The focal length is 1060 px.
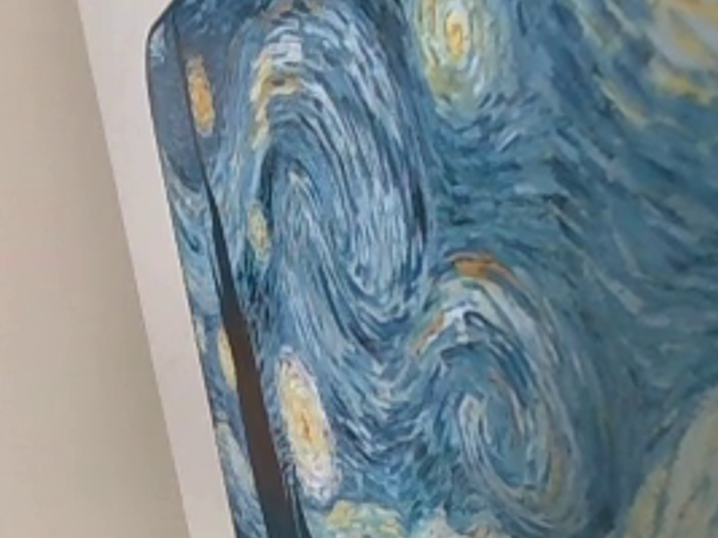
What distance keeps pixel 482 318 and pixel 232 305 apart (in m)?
0.07

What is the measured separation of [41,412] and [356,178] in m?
0.67

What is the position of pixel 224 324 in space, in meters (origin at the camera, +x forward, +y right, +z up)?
(0.176, -0.023, -0.009)

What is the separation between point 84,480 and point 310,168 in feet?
2.18

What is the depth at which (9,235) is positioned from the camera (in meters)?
0.75

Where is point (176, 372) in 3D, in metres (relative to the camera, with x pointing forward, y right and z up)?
(0.627, -0.110, -0.062)

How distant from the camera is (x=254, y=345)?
16.6cm

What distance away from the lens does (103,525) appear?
750 millimetres

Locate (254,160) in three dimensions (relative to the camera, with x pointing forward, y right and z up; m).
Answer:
(0.151, -0.015, 0.015)

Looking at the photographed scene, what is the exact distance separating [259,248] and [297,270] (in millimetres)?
13

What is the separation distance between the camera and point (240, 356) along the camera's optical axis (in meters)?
0.17

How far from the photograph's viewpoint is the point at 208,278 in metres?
0.18

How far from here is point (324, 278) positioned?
13.6 cm

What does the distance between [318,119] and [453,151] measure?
3.0cm

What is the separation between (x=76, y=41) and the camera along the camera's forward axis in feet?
2.56

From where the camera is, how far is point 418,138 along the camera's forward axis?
109 mm

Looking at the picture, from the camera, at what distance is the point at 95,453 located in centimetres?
75.4
